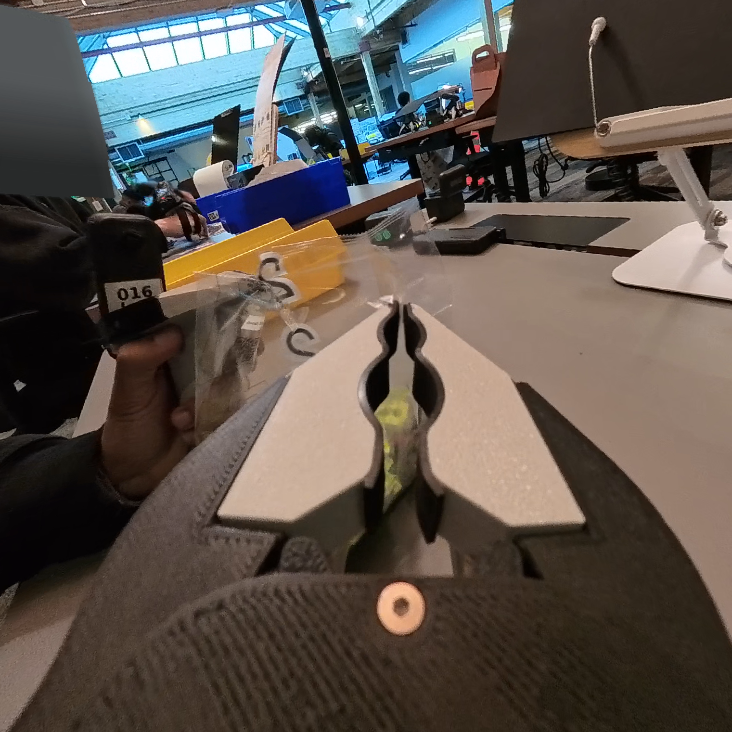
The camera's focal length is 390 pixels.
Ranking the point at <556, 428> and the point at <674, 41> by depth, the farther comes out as the point at <674, 41>.
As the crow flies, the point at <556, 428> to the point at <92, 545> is 32 cm.
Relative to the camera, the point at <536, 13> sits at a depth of 32 cm.
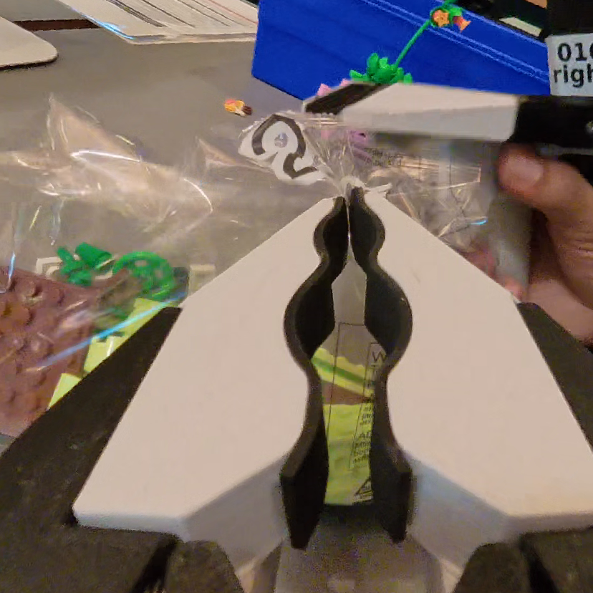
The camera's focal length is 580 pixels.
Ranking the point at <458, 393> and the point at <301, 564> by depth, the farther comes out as the point at <301, 564>.
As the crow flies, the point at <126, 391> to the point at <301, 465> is 3 cm.
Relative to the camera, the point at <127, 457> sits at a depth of 8 cm.
